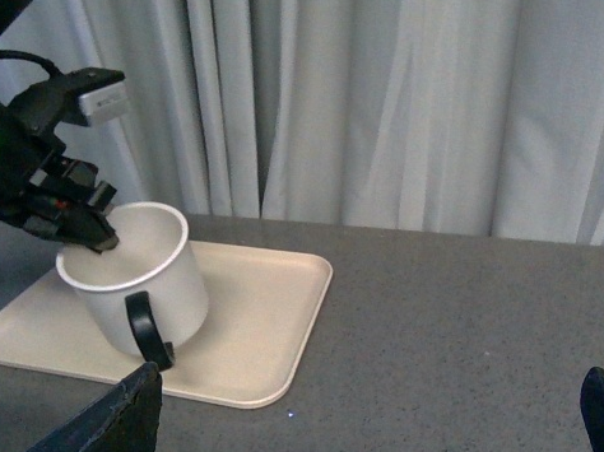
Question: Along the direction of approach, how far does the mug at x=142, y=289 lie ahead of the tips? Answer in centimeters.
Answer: 23.2 centimeters

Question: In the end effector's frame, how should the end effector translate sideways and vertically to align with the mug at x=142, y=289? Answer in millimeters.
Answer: left by 145 millimeters, then down by 127 millimeters

